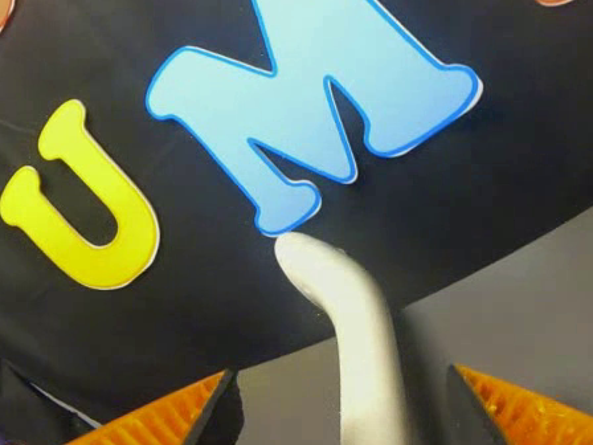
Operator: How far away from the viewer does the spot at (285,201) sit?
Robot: 57.4 centimeters
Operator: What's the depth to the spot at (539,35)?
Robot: 39.5 centimeters
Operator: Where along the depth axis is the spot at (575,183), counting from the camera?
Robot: 46.0 centimeters
